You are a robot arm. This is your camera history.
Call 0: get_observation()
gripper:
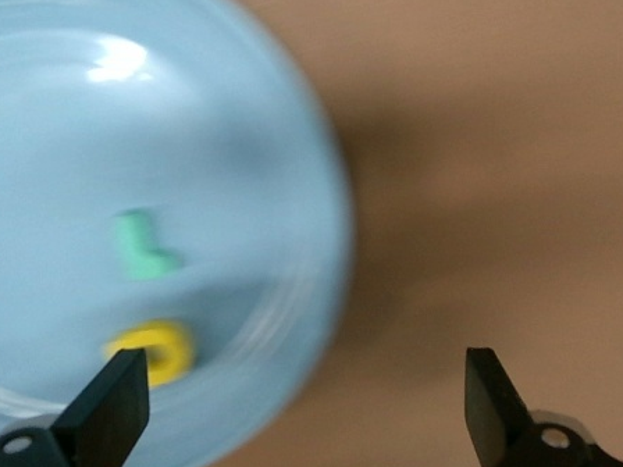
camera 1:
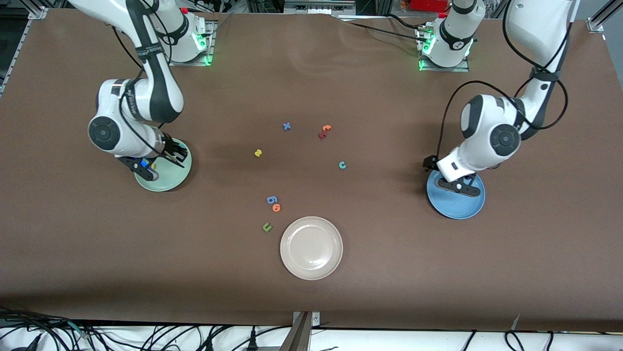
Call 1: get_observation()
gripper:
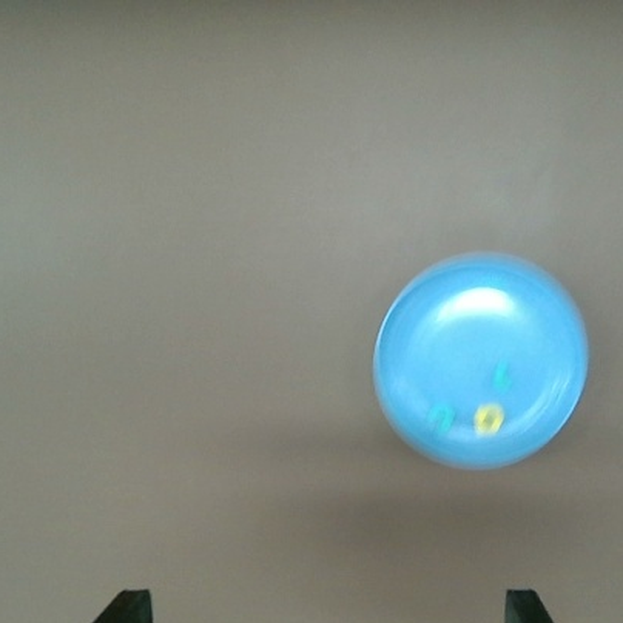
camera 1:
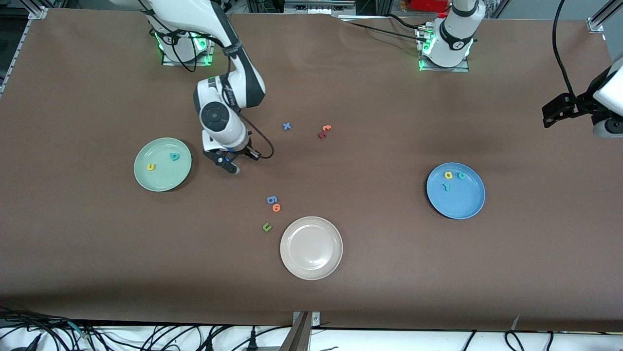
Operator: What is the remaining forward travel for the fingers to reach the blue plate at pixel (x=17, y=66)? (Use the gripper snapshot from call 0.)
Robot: 23 millimetres
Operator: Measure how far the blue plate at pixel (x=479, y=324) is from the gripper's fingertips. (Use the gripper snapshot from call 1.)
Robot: 440 millimetres
